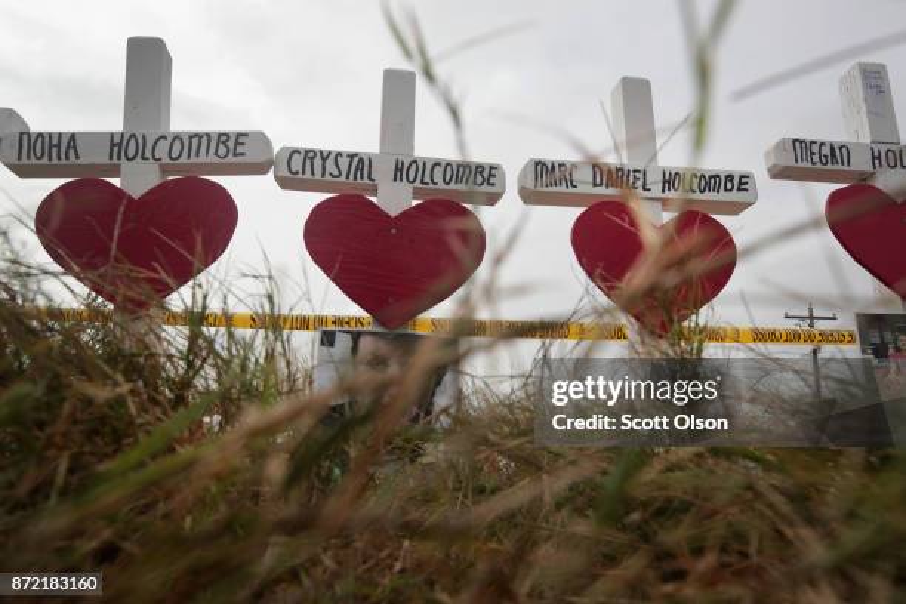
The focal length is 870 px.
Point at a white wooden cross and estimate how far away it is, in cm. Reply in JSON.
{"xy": [637, 169], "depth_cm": 216.0}
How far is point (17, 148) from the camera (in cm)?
206.9
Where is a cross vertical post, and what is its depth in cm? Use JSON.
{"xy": [145, 105], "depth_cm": 211.8}
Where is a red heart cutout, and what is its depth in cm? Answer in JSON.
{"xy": [136, 236], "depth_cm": 188.7}
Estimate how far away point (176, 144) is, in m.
2.085
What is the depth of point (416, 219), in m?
2.023
